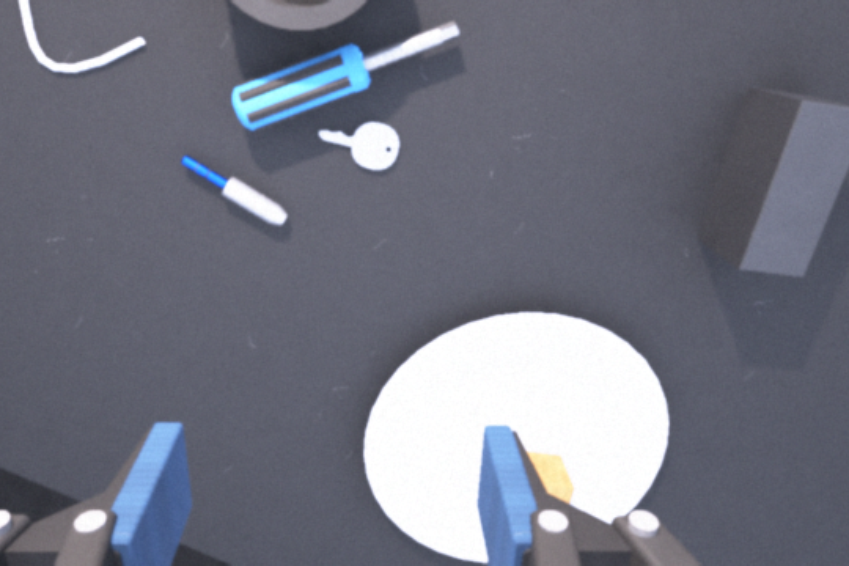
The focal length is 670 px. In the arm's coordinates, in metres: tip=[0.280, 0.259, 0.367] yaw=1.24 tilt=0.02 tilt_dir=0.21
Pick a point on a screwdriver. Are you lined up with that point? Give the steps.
Screwdriver: pixel (323, 79)
Spot straight below the gripper: (355, 150)
Error right in the picture ≈ -0.018 m
Error up in the picture ≈ 0.044 m
Picture right, in the arm's axes = (cos(yaw), sin(yaw)) = (cos(1.24), sin(1.24)) = (0.325, 0.946)
Picture up, in the arm's axes = (-sin(yaw), cos(yaw)) = (-0.946, 0.325)
Move = error right · picture right + error up · picture up = -0.018 · (0.325, 0.946) + 0.044 · (-0.946, 0.325) = (-0.047, -0.003) m
Target = tip + move = (0.280, 0.259) + (-0.047, -0.003) = (0.233, 0.256) m
Distance to move = √((-0.047)² + (-0.003)²) = 0.047 m
Lined up (within 0.02 m)? 0.047 ≥ 0.02, so no
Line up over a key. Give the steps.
Key: pixel (368, 143)
Spot straight below the gripper: (355, 150)
Error right in the picture ≈ 0.007 m
Error up in the picture ≈ 0.004 m
Picture right, in the arm's axes = (cos(yaw), sin(yaw)) = (cos(1.24), sin(1.24)) = (0.325, 0.946)
Picture up, in the arm's axes = (-sin(yaw), cos(yaw)) = (-0.946, 0.325)
Move = error right · picture right + error up · picture up = 0.007 · (0.325, 0.946) + 0.004 · (-0.946, 0.325) = (-0.002, 0.008) m
Target = tip + move = (0.280, 0.259) + (-0.002, 0.008) = (0.278, 0.267) m
Distance to move = √((-0.002)² + 0.008²) = 0.008 m
Already lined up (within 0.02 m)? 0.008 < 0.02, so yes
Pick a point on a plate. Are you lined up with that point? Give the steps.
Plate: pixel (529, 389)
Spot straight below the gripper: (355, 150)
Error right in the picture ≈ 0.126 m
Error up in the picture ≈ -0.172 m
Picture right, in the arm's axes = (cos(yaw), sin(yaw)) = (cos(1.24), sin(1.24)) = (0.325, 0.946)
Picture up, in the arm's axes = (-sin(yaw), cos(yaw)) = (-0.946, 0.325)
Move = error right · picture right + error up · picture up = 0.126 · (0.325, 0.946) + (-0.172) · (-0.946, 0.325) = (0.204, 0.063) m
Target = tip + move = (0.280, 0.259) + (0.204, 0.063) = (0.484, 0.322) m
Distance to move = √(0.204² + 0.063²) = 0.214 m
Lined up (within 0.02 m)? 0.214 ≥ 0.02, so no
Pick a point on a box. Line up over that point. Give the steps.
Box: pixel (780, 180)
Spot straight below the gripper: (355, 150)
Error right in the picture ≈ 0.237 m
Error up in the picture ≈ 0.000 m
Picture right, in the arm's axes = (cos(yaw), sin(yaw)) = (cos(1.24), sin(1.24)) = (0.325, 0.946)
Picture up, in the arm's axes = (-sin(yaw), cos(yaw)) = (-0.946, 0.325)
Move = error right · picture right + error up · picture up = 0.237 · (0.325, 0.946) + 0.000 · (-0.946, 0.325) = (0.077, 0.224) m
Target = tip + move = (0.280, 0.259) + (0.077, 0.224) = (0.357, 0.483) m
Distance to move = √(0.077² + 0.224²) = 0.237 m
Already lined up (within 0.02 m)? 0.237 ≥ 0.02, so no
